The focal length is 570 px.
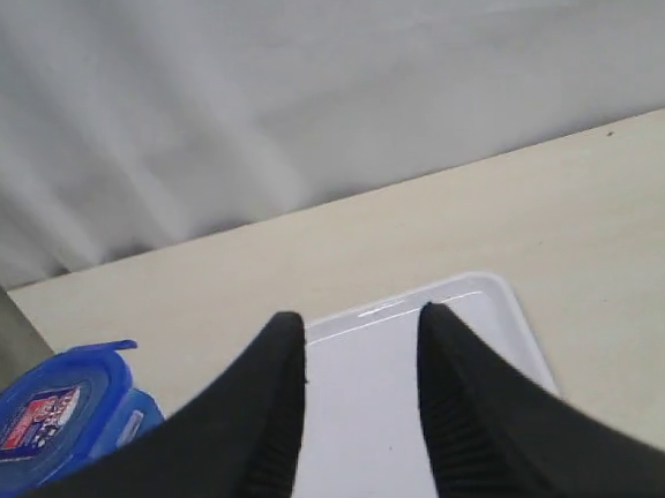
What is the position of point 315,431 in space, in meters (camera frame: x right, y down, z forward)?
(-0.012, 0.137, 0.438)

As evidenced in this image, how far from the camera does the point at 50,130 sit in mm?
676

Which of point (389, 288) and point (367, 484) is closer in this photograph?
point (367, 484)

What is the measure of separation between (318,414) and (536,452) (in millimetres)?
402

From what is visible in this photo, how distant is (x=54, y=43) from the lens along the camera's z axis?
0.60m

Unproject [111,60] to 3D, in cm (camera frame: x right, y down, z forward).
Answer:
(-23.8, -20.3, 61.0)

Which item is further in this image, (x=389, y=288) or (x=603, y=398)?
(x=389, y=288)

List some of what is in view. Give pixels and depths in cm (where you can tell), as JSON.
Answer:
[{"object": "lid", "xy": [51, 425]}, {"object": "tray", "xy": [513, 332], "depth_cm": 43.0}]

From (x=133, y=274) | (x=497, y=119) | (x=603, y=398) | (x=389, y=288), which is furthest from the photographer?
(x=133, y=274)

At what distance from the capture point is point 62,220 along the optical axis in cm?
76.7

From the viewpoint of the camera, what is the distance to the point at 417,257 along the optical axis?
553mm

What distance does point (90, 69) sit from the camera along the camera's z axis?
0.62 meters

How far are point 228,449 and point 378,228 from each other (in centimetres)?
55.8

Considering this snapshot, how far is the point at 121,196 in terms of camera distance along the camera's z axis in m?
0.73

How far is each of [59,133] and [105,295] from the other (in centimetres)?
21.2

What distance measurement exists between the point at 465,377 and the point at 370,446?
1.130 feet

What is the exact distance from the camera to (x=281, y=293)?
0.60 meters

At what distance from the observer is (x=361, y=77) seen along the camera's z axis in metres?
0.60
